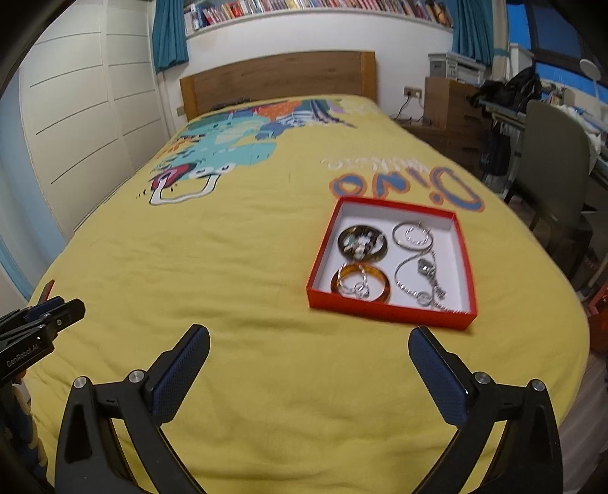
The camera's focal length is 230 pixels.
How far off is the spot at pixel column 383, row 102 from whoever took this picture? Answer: 1.544 m
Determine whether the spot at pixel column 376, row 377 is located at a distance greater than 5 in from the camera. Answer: yep
